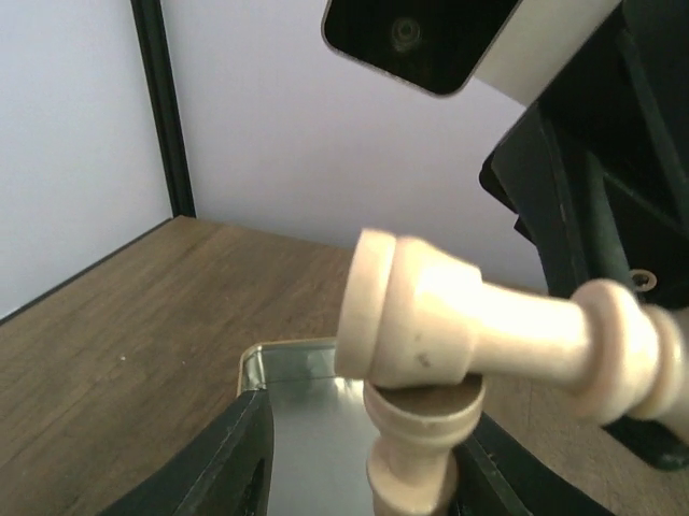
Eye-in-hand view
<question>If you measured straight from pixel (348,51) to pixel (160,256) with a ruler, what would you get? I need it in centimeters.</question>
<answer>56.9 centimeters</answer>
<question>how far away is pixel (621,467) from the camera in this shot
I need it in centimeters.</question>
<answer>34.4 centimeters</answer>
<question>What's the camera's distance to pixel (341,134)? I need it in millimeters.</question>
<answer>618 millimeters</answer>
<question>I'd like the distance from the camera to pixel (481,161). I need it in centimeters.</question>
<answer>56.8 centimeters</answer>
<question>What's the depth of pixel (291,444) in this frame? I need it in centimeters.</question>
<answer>35.4 centimeters</answer>
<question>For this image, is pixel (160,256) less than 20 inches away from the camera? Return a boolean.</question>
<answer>false</answer>
